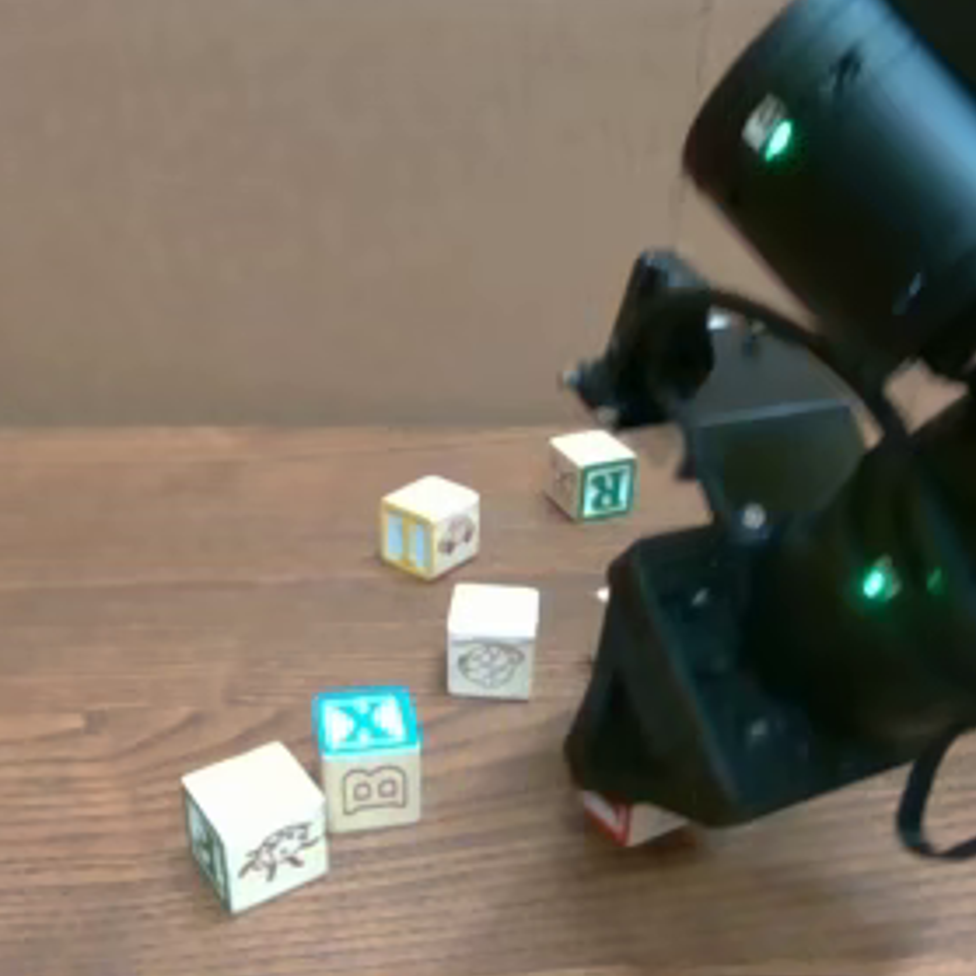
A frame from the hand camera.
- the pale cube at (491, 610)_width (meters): 0.030
